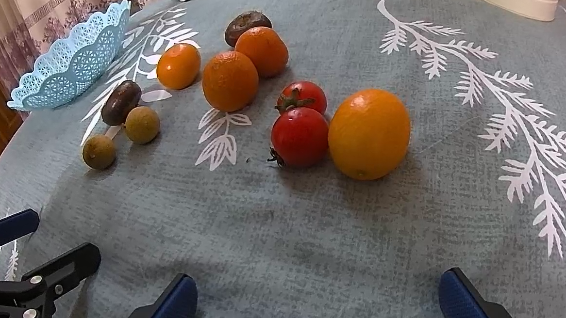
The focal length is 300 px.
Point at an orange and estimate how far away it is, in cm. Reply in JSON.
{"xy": [369, 133], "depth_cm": 12.2}
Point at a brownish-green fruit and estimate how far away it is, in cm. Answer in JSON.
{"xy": [142, 122], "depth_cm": 17.4}
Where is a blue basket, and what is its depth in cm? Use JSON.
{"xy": [75, 60], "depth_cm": 21.2}
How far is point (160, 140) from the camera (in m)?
0.18
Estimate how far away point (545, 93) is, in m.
0.16
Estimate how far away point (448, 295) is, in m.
0.10
